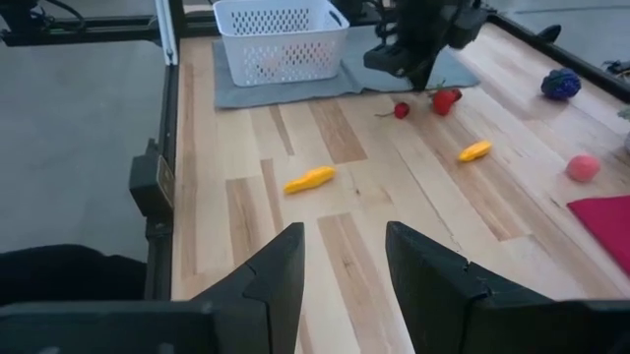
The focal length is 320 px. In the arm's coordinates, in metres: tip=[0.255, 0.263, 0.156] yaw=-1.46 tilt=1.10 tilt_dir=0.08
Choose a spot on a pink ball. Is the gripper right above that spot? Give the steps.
Pink ball: at (583, 167)
Where the gripper would land: below the image
Offset right in the image ≈ 0.330 m
Offset up in the image ≈ 0.213 m
Image right, in the arm's axes = (cos(yaw), sin(yaw)) = (cos(-1.46), sin(-1.46)) = (0.111, -0.994)
Image up, in the arm's axes = (-sin(yaw), cos(yaw)) = (0.994, 0.111)
Move = offset right × image right + offset up × image up = 0.330 × (0.111, -0.994) + 0.213 × (0.994, 0.111) = (0.248, -0.304) m
Target = tip + move = (0.255, 0.263) + (0.248, -0.304) = (0.503, -0.041) m
Length of the move = √(0.248² + (-0.304)²) = 0.392 m
Lined up (within 0.02 m)? 0.392 ≥ 0.02, so no
